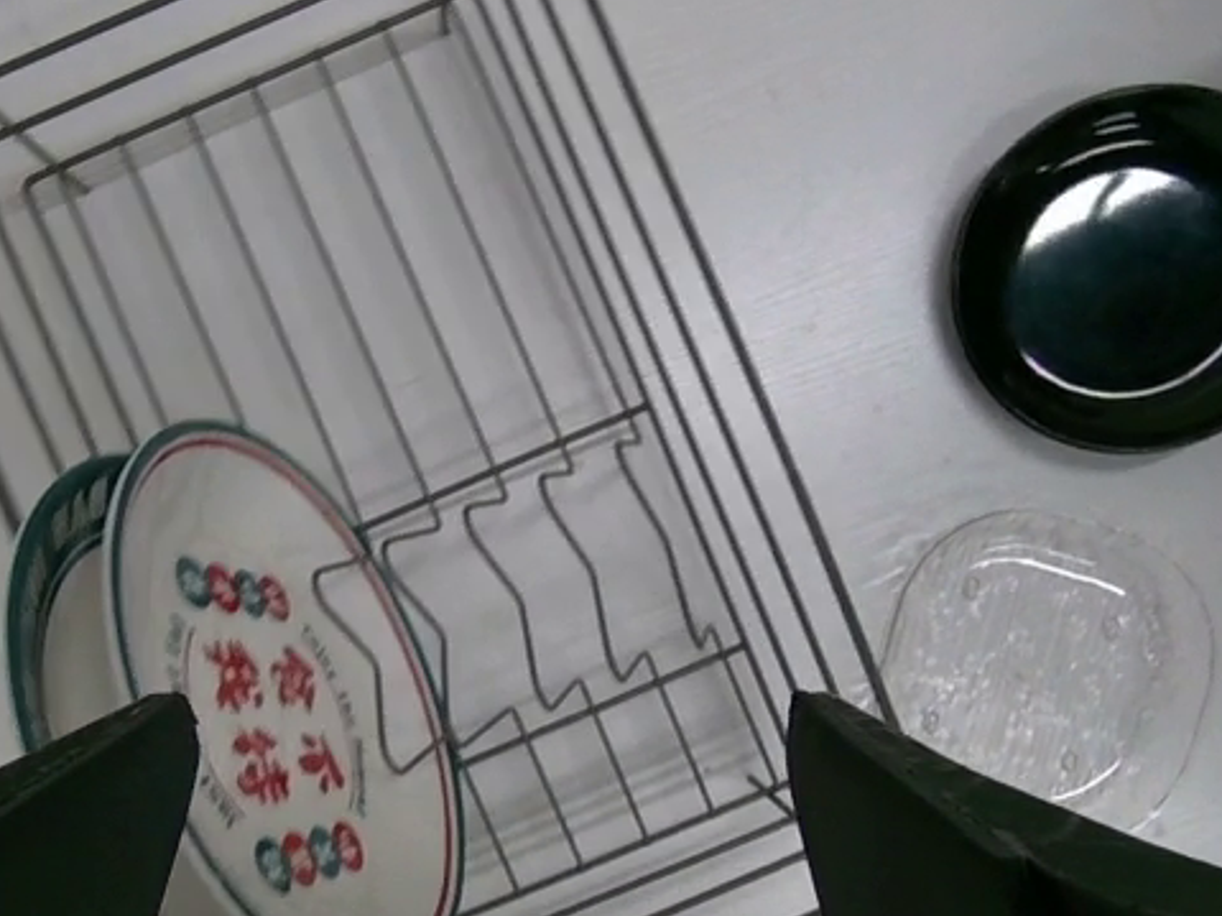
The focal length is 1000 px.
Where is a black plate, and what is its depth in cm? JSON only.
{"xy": [1141, 271], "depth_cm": 42.6}
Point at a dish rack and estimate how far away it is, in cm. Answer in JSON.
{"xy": [371, 220], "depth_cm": 43.5}
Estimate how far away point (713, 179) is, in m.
0.435
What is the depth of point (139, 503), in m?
0.291
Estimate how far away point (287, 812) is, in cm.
32.3
